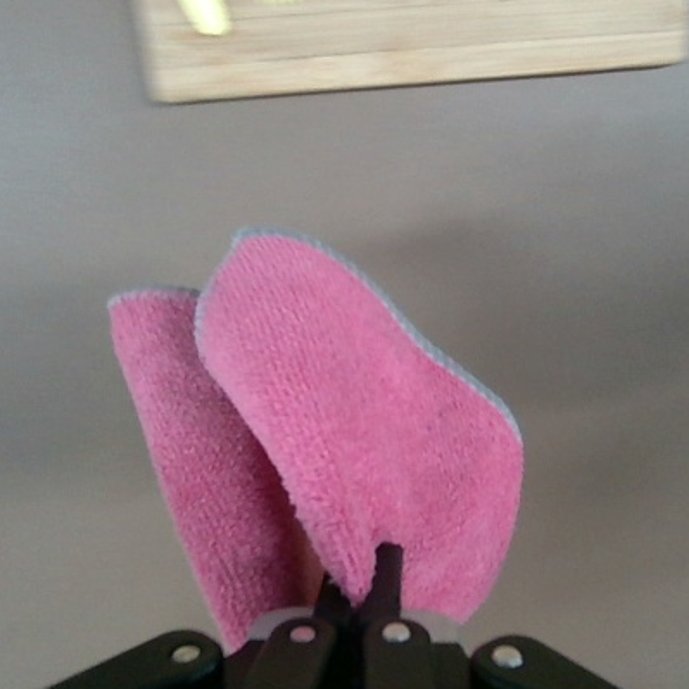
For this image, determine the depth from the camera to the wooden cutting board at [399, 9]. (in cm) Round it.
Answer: Estimated at 39 centimeters.
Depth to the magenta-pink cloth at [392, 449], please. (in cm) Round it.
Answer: Close to 17 centimeters.
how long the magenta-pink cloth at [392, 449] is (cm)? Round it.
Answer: I'd guess 11 centimeters.
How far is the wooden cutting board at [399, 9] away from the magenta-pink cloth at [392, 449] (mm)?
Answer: Just about 316 millimeters.
